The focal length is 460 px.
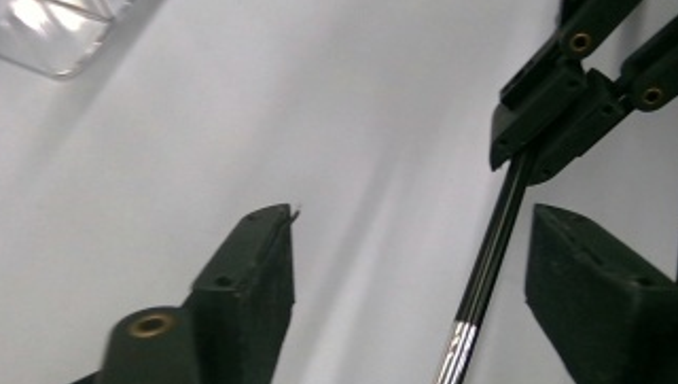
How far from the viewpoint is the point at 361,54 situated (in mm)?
251

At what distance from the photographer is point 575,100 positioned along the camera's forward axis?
0.462ft

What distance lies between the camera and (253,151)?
225 millimetres

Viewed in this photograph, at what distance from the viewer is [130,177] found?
21.9cm

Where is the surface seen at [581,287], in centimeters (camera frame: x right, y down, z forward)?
(4.3, 1.7, 7.8)

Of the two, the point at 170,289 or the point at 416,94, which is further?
the point at 416,94

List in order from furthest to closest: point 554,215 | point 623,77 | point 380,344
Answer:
point 380,344
point 623,77
point 554,215

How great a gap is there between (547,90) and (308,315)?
0.411 ft

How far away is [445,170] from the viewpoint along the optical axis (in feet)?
0.727

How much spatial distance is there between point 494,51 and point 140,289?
0.706 feet

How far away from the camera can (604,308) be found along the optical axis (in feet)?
0.235

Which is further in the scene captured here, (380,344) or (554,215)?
(380,344)

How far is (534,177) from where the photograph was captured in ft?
0.491

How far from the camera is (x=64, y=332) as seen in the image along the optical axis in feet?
0.621

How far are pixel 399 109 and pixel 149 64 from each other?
13.3 cm

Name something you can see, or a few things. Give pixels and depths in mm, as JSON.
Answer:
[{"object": "thin rod", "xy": [479, 276], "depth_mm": 131}]

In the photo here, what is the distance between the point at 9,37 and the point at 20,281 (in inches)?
4.85

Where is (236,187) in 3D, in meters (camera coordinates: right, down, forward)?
(-0.048, -0.002, 0.217)
